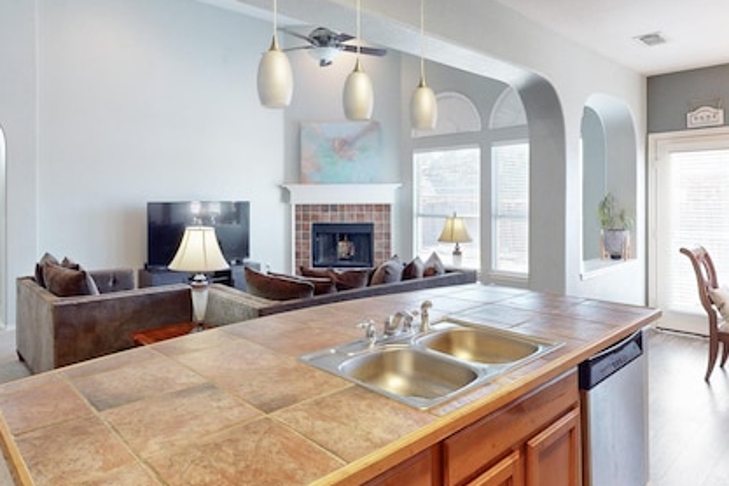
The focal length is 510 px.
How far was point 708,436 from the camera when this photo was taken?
3.12 metres

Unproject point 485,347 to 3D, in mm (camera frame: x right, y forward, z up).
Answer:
(443, 1947, -377)

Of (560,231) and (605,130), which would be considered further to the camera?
(605,130)

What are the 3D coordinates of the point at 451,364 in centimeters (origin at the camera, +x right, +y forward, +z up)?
(27, 164, -37)

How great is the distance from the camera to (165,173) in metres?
6.21

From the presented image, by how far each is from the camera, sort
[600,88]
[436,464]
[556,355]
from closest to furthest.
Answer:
1. [436,464]
2. [556,355]
3. [600,88]

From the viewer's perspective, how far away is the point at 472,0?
2.93 meters

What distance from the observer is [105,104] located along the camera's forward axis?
18.6 ft

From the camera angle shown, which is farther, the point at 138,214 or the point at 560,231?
the point at 138,214

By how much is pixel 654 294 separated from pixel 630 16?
3.16 m

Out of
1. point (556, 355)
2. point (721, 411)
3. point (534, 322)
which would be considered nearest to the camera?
point (556, 355)

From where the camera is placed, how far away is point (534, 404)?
1.58m

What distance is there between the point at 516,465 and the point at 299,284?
6.41ft

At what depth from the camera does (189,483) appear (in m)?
0.94

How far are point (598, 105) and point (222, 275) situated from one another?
4568 mm

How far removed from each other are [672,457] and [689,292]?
2.97m

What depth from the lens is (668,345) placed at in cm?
495

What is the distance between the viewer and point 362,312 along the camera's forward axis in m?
2.29

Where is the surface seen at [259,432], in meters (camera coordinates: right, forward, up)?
(-0.23, 1.13, -0.40)

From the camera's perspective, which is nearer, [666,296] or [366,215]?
[666,296]

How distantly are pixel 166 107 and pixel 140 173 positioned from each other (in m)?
0.90

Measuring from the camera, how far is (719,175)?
16.5 feet

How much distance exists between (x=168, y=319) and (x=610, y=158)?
4619 millimetres
